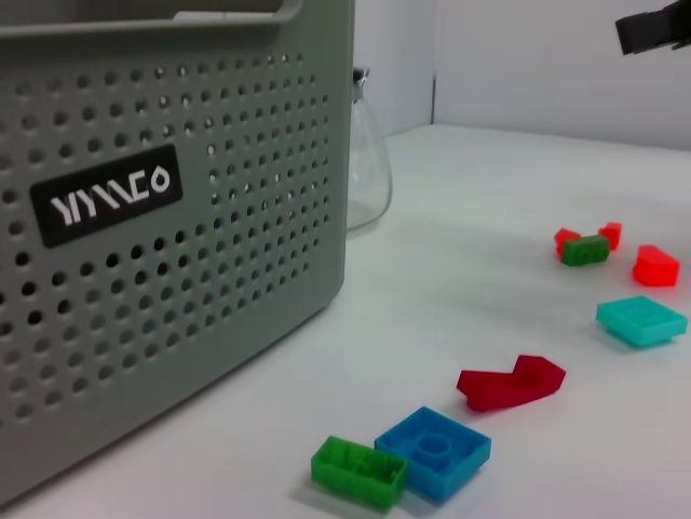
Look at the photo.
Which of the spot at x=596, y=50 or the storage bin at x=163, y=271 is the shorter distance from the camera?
the storage bin at x=163, y=271

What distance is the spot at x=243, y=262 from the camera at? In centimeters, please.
approximately 29.2 cm

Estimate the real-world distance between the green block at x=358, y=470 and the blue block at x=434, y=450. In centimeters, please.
approximately 3.1 cm

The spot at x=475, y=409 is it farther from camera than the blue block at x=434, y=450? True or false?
true

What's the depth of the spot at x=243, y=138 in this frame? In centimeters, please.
approximately 27.8 cm

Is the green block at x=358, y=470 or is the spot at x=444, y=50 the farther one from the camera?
the spot at x=444, y=50

